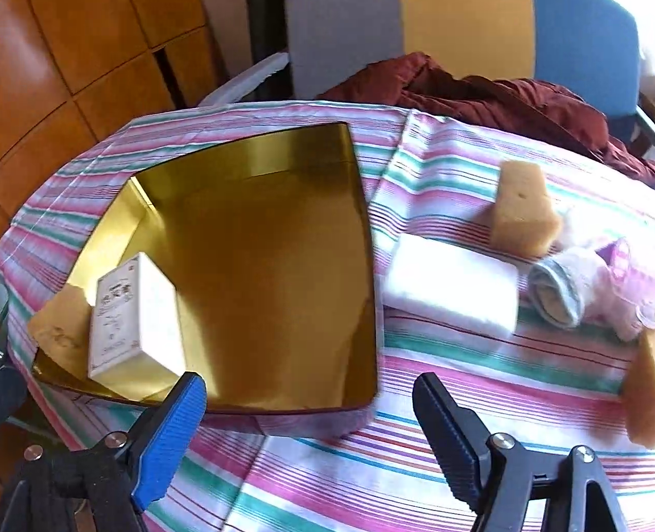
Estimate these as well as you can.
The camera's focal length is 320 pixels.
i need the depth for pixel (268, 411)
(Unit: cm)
13.2 centimeters

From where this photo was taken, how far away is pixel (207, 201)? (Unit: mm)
340 millimeters

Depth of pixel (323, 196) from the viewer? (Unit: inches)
12.2 inches

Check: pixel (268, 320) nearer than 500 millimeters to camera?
Yes

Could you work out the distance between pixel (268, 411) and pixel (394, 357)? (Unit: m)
0.094 meters

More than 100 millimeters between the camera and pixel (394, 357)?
Yes

